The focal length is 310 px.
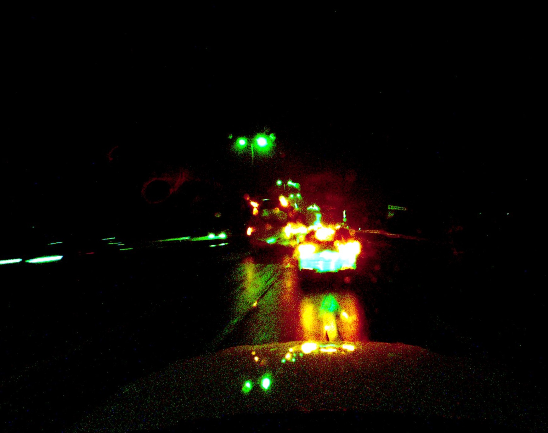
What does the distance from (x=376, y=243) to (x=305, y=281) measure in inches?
804

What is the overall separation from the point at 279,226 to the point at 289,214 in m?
0.89

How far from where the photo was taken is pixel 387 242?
23.7 metres

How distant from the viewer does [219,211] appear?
268 ft

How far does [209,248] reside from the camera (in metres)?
18.6

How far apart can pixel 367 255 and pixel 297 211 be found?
11.1 meters

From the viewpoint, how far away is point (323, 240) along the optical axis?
832cm

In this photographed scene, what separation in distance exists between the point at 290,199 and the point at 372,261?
723 cm

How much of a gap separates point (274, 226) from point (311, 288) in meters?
10.7

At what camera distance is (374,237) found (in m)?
33.7

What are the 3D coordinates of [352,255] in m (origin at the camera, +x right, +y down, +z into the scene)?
(2.15, 1.05, 8.18)

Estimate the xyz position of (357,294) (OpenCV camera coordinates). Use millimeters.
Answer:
(1860, 1730, 6605)

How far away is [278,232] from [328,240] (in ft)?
32.8

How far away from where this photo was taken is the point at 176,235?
1464 inches

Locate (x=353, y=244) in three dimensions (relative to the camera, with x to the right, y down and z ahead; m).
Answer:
(2.32, 0.80, 8.64)

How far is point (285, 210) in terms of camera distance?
18297mm

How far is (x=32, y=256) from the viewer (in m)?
12.2

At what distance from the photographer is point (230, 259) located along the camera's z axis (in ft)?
48.7
